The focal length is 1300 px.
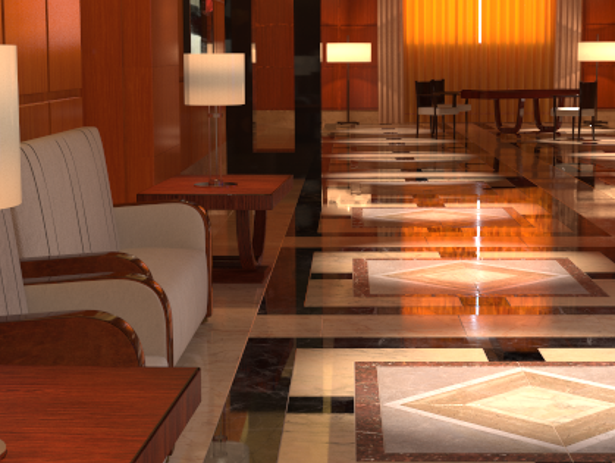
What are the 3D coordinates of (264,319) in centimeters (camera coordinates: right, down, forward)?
(-20, 42, 626)

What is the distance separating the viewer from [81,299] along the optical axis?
391 centimetres

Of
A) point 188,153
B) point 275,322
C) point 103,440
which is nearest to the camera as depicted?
point 103,440

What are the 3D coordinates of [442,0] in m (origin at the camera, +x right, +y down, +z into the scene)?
(2.56, -4.37, 24.56)

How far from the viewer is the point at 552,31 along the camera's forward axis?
24575mm

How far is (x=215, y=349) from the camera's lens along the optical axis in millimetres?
5635

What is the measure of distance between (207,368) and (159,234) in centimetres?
98

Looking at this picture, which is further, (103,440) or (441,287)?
(441,287)

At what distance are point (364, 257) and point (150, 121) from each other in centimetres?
173

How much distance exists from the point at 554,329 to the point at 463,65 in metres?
19.1

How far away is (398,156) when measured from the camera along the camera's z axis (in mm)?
16479

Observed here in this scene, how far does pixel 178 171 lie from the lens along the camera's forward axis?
9.88 meters

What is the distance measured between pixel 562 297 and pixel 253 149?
709 centimetres

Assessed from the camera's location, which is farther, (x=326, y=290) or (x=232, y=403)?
(x=326, y=290)

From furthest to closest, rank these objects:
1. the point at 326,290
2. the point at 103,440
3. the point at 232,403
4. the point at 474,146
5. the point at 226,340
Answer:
the point at 474,146 > the point at 326,290 > the point at 226,340 > the point at 232,403 > the point at 103,440

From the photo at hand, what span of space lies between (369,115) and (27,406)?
2252 centimetres

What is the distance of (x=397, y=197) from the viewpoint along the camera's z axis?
1165 cm

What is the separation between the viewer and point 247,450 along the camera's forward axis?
4.18 m

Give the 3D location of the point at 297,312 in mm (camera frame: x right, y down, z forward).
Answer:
(-50, 399, 6432)

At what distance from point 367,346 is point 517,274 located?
6.87 feet

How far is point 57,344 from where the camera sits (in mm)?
3303

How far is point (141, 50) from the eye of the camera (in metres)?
8.57

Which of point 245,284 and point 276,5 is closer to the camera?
point 245,284
